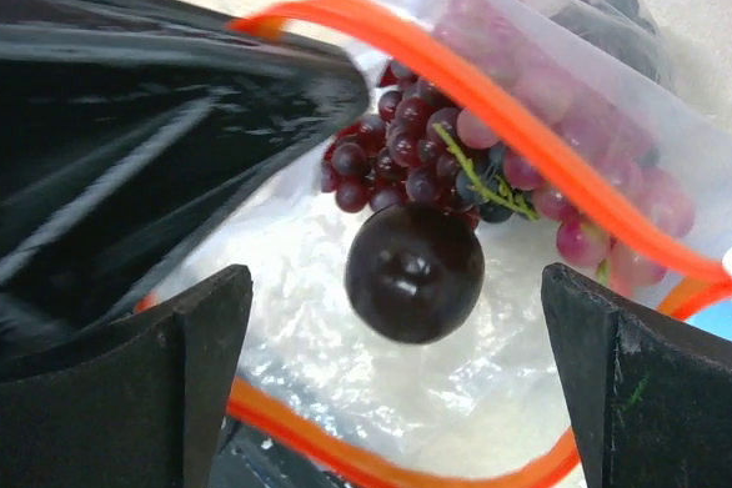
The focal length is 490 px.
What's the left-right separation from the fingertips to the dark round fruit near (414, 272)?
=> Right 7 millimeters
How far forward until the jaws are level with the dark round fruit near (414, 272)?
=> 26 millimeters
